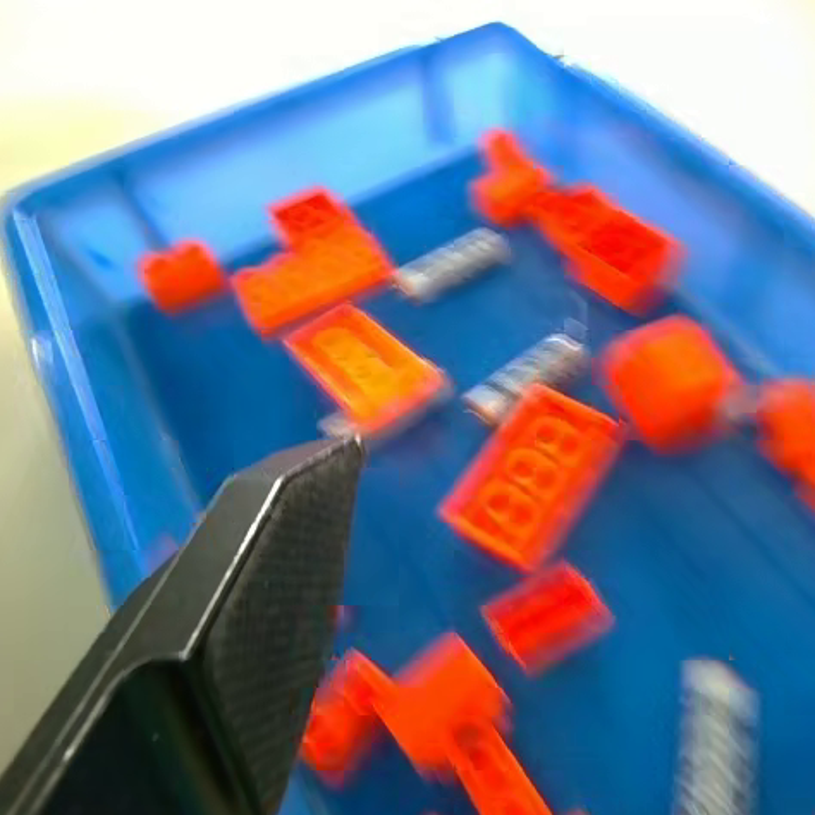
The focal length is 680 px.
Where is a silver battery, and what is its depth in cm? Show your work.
Position in the image: (717, 757)
Opposite edges: (680, 742), (758, 745)
Size in pixels = √((758 - 680)² + (745 - 742)²) = 78 px
Physical size ≈ 1.9 cm
Depth = focal length × physical size / size in pixels = 680 × 1.9 / 78 = 16.6 cm
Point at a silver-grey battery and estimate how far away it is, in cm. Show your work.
Position in the image: (477, 250)
Opposite edges: (400, 290), (504, 239)
Size in pixels = √((504 - 400)² + (290 - 239)²) = 116 px
Physical size ≈ 4.8 cm
Depth = focal length × physical size / size in pixels = 680 × 4.8 / 116 = 28.1 cm
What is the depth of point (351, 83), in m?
0.282
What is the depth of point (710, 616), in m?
0.188
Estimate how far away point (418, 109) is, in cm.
30.4
